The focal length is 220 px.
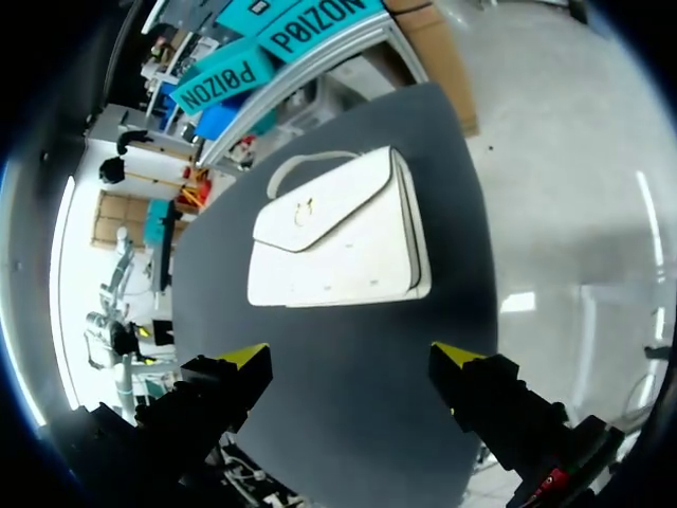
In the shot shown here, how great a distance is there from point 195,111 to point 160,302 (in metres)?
2.924

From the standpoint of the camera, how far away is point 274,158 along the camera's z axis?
1.219ft

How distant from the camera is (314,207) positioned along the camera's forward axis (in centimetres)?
20.3

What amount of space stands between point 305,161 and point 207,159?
32.95 inches

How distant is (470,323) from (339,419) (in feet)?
0.641

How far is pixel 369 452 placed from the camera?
0.200 metres

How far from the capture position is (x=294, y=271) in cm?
21.0

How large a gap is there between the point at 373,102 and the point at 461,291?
268 mm

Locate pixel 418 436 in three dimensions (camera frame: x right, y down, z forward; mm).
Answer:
(71, 180, 174)

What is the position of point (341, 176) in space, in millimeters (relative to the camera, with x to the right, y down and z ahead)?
(-8, -78, 191)

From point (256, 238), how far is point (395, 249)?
0.177m

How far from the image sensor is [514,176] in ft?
2.348

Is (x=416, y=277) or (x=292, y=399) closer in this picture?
(x=416, y=277)

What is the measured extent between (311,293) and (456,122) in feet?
0.766

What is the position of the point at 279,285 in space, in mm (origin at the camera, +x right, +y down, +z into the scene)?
(-71, 23, 220)

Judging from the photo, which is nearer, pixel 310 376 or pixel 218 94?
pixel 310 376

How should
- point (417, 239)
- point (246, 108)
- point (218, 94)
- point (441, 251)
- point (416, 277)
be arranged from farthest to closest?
point (246, 108) → point (218, 94) → point (441, 251) → point (417, 239) → point (416, 277)

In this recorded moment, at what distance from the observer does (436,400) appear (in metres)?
0.173

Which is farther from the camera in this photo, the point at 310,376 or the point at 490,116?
the point at 490,116

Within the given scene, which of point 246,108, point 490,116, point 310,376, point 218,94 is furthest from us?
point 490,116

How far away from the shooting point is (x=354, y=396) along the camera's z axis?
224 mm

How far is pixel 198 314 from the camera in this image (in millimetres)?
541

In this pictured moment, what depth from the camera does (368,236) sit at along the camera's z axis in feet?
0.550
